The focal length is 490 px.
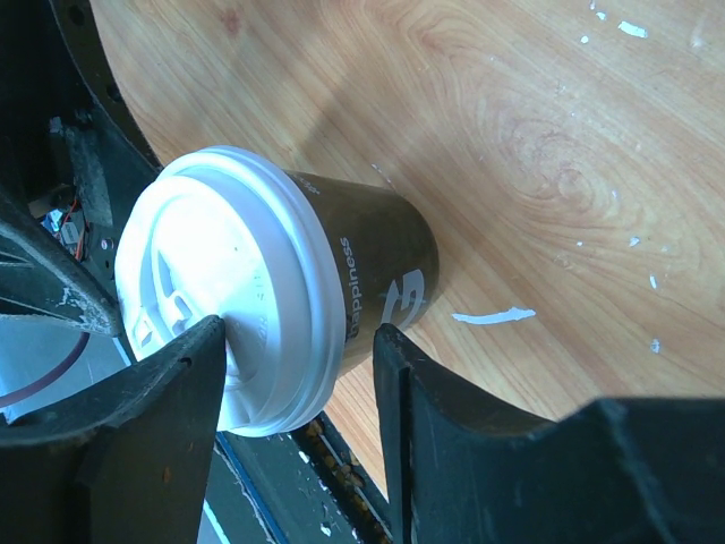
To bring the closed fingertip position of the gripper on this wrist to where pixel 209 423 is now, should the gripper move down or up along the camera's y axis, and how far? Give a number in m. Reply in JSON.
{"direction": "down", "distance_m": 0.020}

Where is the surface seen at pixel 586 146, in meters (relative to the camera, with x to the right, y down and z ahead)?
(0.075, -0.042, 0.170)

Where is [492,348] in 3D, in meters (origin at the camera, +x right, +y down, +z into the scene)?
(0.051, 0.031, 0.200)

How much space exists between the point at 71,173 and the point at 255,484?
0.712 feet

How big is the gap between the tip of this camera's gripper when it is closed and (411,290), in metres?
0.052

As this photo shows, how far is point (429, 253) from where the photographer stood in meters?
0.201

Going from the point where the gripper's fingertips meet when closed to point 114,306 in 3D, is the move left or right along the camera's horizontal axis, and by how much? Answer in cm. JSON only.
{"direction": "left", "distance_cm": 6.6}

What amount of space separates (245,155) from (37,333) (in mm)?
505

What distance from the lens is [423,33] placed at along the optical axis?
19.8 centimetres

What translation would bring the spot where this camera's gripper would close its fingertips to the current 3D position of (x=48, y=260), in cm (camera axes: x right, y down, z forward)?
(-8.3, -2.1, 0.1)

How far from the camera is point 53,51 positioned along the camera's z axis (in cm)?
18.3

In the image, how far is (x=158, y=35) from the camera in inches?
11.96

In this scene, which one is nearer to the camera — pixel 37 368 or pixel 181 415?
pixel 181 415

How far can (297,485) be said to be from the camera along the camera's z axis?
28.7 cm

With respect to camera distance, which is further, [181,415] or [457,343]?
[457,343]

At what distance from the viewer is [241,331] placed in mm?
131

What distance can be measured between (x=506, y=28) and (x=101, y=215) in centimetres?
18.9

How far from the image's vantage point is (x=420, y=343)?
0.722 feet

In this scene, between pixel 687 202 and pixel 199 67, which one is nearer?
pixel 687 202

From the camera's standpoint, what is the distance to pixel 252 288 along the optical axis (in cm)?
12.5

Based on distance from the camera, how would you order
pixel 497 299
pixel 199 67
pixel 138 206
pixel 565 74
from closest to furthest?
pixel 138 206
pixel 565 74
pixel 497 299
pixel 199 67

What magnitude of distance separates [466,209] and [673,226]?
0.069m

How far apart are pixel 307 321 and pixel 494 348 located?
103 millimetres

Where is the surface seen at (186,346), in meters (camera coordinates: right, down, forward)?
(-0.042, 0.018, 0.112)

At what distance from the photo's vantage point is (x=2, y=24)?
0.168 m

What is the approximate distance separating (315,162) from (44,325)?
0.419m

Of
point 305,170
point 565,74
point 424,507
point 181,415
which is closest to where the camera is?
point 424,507
